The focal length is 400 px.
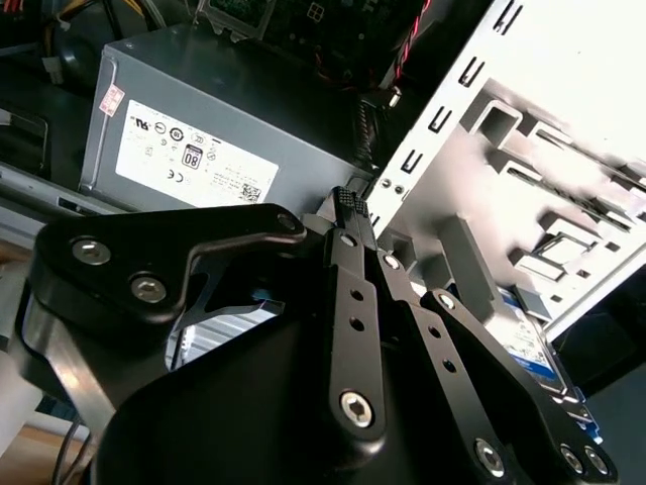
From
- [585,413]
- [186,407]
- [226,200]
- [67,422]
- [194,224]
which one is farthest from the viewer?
[67,422]

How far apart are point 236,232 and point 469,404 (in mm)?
64

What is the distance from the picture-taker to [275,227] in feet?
0.355

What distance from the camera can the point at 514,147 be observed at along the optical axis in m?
0.349

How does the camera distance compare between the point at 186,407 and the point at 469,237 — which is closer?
the point at 186,407

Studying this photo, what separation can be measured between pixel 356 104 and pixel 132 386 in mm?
278

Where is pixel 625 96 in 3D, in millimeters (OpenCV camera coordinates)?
(251, -119, 327)

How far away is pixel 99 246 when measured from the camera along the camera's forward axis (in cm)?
7.5

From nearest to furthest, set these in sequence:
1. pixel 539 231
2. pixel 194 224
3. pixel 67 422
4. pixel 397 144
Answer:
pixel 194 224, pixel 397 144, pixel 539 231, pixel 67 422

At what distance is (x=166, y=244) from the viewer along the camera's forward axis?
0.275ft

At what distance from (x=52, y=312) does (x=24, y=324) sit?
0.043ft

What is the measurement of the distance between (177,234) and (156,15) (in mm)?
270

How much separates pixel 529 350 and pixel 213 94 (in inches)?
13.18

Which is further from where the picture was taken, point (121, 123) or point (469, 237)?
point (469, 237)

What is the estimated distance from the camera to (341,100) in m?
0.295

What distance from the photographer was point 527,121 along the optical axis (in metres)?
0.326

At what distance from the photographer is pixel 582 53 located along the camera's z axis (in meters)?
0.310

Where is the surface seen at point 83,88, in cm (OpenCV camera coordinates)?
(-19.9, -12.7, 32.9)

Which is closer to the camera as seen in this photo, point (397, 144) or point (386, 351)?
point (386, 351)

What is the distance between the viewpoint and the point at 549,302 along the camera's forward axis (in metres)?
0.453

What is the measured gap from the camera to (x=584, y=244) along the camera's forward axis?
1.271 feet

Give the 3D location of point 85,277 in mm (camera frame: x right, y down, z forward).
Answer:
(-40, 6, 68)

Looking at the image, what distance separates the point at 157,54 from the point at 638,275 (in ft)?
5.656
